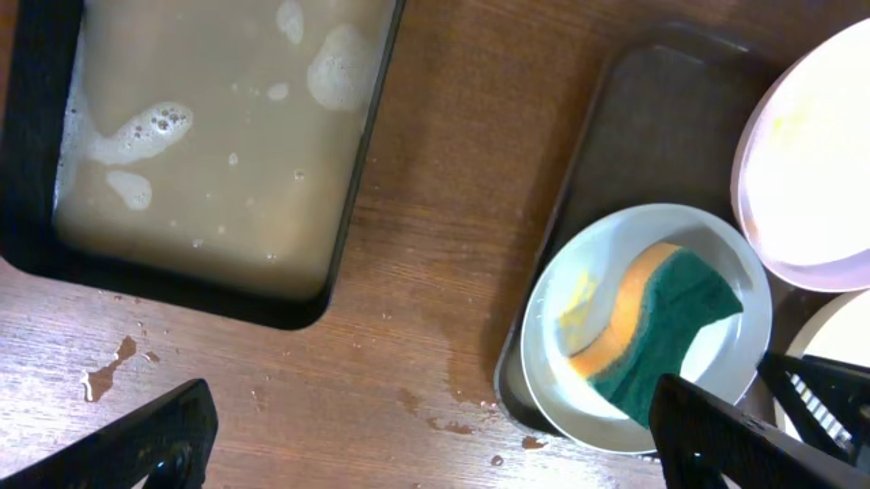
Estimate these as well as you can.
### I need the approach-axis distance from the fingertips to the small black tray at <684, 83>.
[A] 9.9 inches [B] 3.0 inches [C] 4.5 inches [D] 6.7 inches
A

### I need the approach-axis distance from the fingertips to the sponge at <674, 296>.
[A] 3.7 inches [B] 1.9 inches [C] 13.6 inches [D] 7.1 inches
D

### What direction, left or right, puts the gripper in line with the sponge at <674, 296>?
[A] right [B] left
A

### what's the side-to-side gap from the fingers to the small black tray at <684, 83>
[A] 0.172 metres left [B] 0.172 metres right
B

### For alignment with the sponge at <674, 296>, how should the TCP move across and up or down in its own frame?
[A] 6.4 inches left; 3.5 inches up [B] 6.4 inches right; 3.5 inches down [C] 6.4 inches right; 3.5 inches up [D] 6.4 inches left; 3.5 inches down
B

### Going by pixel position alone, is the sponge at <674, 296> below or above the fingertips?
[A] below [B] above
B

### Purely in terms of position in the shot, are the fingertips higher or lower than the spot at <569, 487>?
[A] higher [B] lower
A

